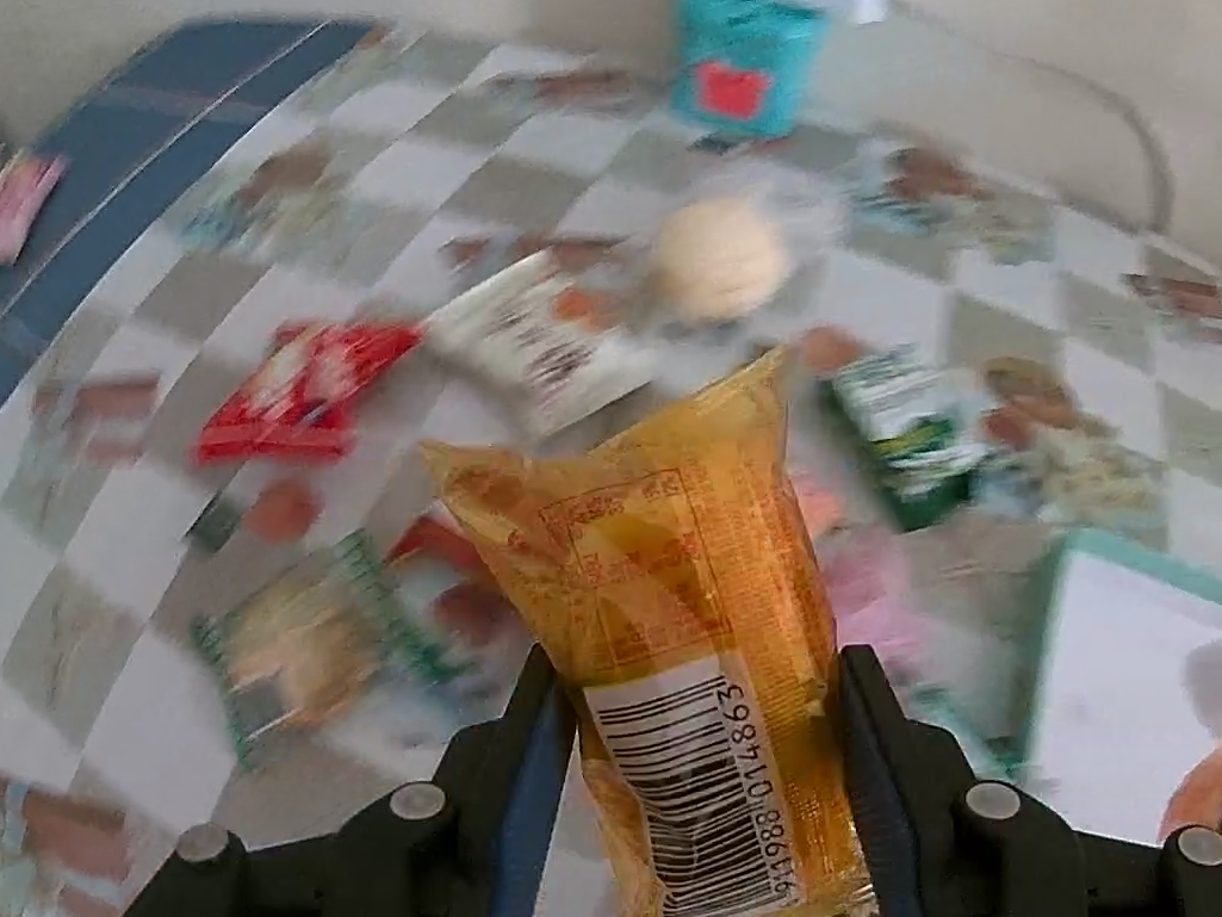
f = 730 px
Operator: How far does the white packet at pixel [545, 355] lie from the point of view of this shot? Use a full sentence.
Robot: The depth of the white packet at pixel [545, 355] is 28.6 centimetres.
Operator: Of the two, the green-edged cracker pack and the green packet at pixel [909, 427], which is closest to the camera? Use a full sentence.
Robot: Weighing the green-edged cracker pack against the green packet at pixel [909, 427] for camera distance, the nearer is the green-edged cracker pack.
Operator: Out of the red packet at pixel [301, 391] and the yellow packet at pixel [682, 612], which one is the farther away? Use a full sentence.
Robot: Between the red packet at pixel [301, 391] and the yellow packet at pixel [682, 612], the one lying at greater depth is the red packet.
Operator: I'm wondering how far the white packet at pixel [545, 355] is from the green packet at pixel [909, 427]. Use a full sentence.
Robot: Taking depth into account, the green packet at pixel [909, 427] and the white packet at pixel [545, 355] are 14.7 centimetres apart.
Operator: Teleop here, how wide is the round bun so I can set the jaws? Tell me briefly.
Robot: The round bun measures 6.3 centimetres across.
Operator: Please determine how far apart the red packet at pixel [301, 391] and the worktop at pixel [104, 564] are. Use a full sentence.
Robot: As the crow flies, the red packet at pixel [301, 391] to the worktop is 12.4 centimetres.
